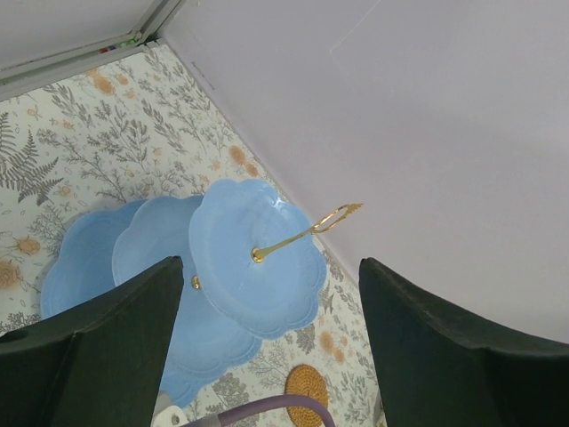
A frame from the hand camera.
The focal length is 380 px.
viewer distance to point (337, 108) (millimeters) = 674
3D dist point (413, 143) to point (337, 108) (millimeters) = 145
farther object (point (419, 34) | point (203, 245)) = point (419, 34)
measured depth of point (413, 143) (millimeters) = 660
distance camera to point (479, 76) (millimeters) = 568
sensor-to-point (538, 59) distance (millimeters) = 532
distance camera to point (323, 173) (millimeters) = 757
